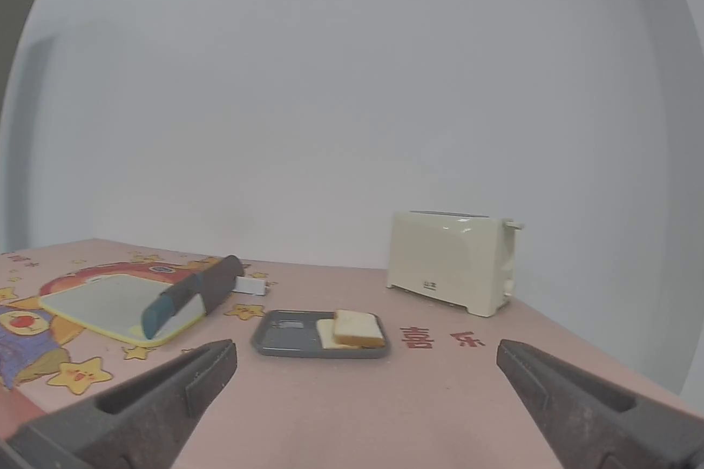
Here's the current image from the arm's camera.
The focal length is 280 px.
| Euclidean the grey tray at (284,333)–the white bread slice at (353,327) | 9.0 cm. |
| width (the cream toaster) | 15.4 cm. |
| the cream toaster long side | 23.5 cm. |
